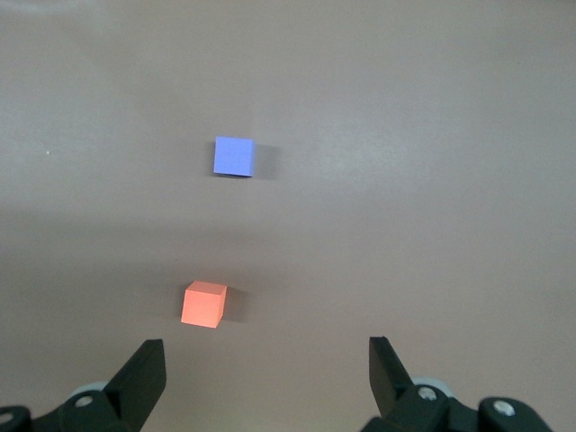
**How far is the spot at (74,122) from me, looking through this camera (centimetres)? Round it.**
Roughly 63 cm.

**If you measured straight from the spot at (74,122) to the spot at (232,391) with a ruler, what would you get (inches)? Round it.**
It comes to 23 in.

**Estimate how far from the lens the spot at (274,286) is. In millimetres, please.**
659 mm or so.

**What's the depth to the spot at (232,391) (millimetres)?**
685 mm from the camera.

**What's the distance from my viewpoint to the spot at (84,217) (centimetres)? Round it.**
65 cm, roughly.

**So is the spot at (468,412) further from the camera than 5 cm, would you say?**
yes

